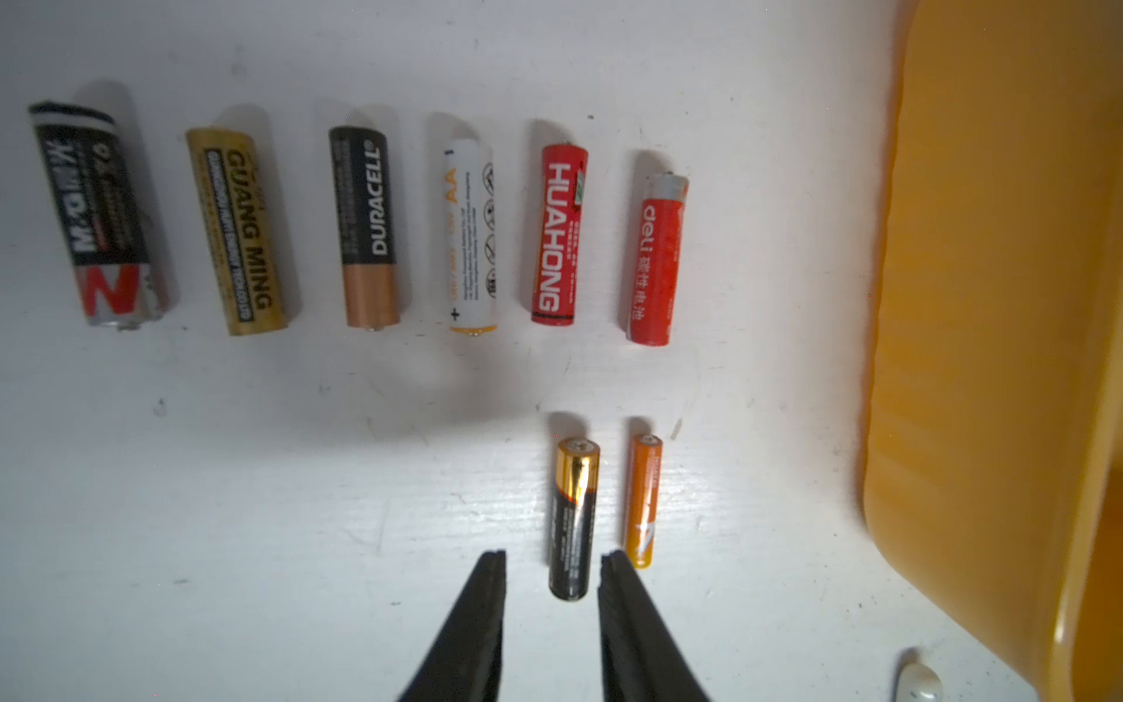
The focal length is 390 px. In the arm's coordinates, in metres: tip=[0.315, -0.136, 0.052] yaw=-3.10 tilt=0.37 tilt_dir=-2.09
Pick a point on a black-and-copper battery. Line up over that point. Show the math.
Black-and-copper battery: at (579, 454)
Spot straight below the gripper: (533, 484)
Error right in the picture ~ 0.013 m
Error up in the picture ~ 0.013 m
Picture right, in the arm's axes = (cos(yaw), sin(yaw)) = (cos(-3.10), sin(-3.10)) = (-0.999, -0.042)
Picture up, in the arm's axes = (-sin(yaw), cos(yaw)) = (0.042, -0.999)
Move = error right * picture right + error up * picture up = 0.013 * (-0.999, -0.042) + 0.013 * (0.042, -0.999) = (-0.012, -0.014) m
New position = tip + move = (0.315, -0.136) + (-0.012, -0.014) = (0.303, -0.150) m
Distance to move = sqrt((-0.012)**2 + (-0.014)**2) = 0.018 m
Lined up to begin with (within 0.02 m)? 0.018 < 0.02, so yes
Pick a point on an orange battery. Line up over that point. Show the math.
Orange battery: at (645, 444)
Spot straight below the gripper: (533, 484)
Error right in the picture ~ 0.037 m
Error up in the picture ~ 0.013 m
Picture right, in the arm's axes = (cos(yaw), sin(yaw)) = (cos(-3.10), sin(-3.10)) = (-0.999, -0.042)
Picture up, in the arm's axes = (-sin(yaw), cos(yaw)) = (0.042, -0.999)
Move = error right * picture right + error up * picture up = 0.037 * (-0.999, -0.042) + 0.013 * (0.042, -0.999) = (-0.036, -0.015) m
New position = tip + move = (0.315, -0.136) + (-0.036, -0.015) = (0.279, -0.151) m
Distance to move = sqrt((-0.036)**2 + (-0.015)**2) = 0.039 m
Lined up to begin with (within 0.02 m)? 0.039 >= 0.02, so no
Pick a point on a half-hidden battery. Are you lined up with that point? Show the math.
Half-hidden battery: at (224, 157)
Spot straight below the gripper: (533, 484)
Error right in the picture ~ -0.075 m
Error up in the picture ~ 0.091 m
Picture right, in the arm's axes = (cos(yaw), sin(yaw)) = (cos(-3.10), sin(-3.10)) = (-0.999, -0.042)
Picture up, in the arm's axes = (-sin(yaw), cos(yaw)) = (0.042, -0.999)
Move = error right * picture right + error up * picture up = -0.075 * (-0.999, -0.042) + 0.091 * (0.042, -0.999) = (0.079, -0.088) m
New position = tip + move = (0.315, -0.136) + (0.079, -0.088) = (0.394, -0.224) m
Distance to move = sqrt(0.079**2 + (-0.088)**2) = 0.118 m
Lined up (within 0.02 m)? 0.118 >= 0.02, so no
